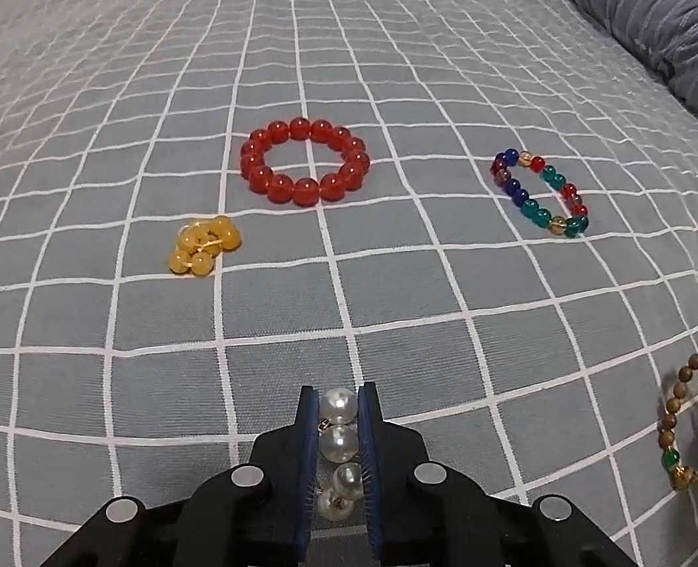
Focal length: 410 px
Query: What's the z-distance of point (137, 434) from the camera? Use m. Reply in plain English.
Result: Relative to the camera, point (137, 434) sits at a depth of 0.126 metres.
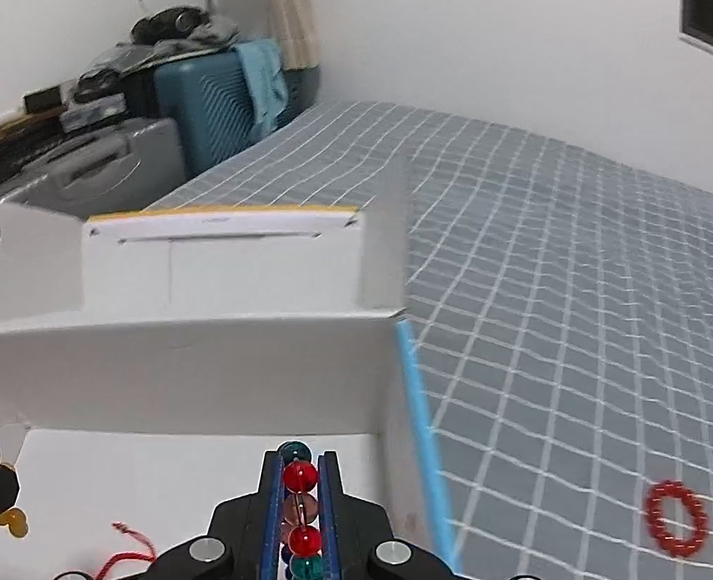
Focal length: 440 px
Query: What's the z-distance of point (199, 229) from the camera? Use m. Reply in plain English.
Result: Relative to the camera, point (199, 229) sits at a depth of 0.474 metres.
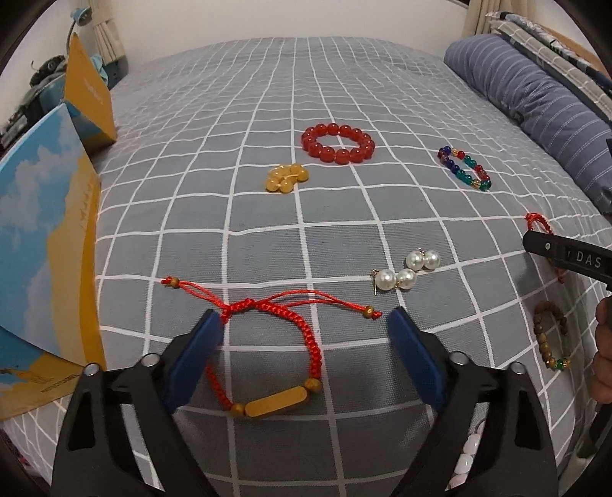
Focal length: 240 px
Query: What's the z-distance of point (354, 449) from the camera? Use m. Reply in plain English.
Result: Relative to the camera, point (354, 449) sits at a depth of 0.077 metres.
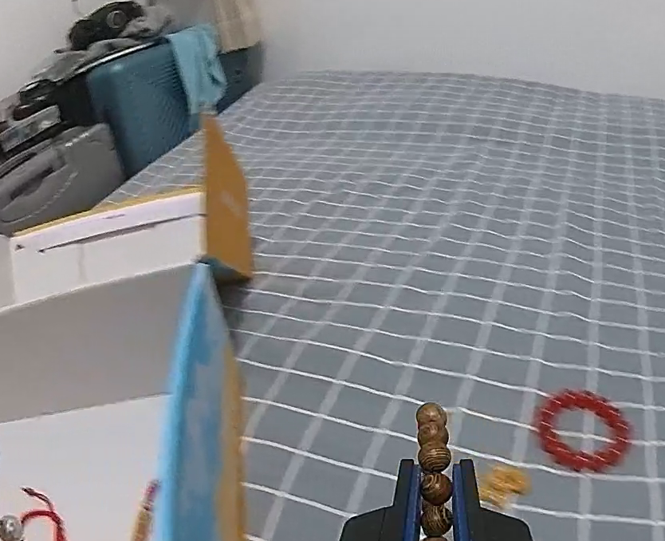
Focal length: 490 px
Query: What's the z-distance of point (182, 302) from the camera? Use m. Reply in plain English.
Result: Relative to the camera, point (182, 302) sits at a depth of 0.357 metres.
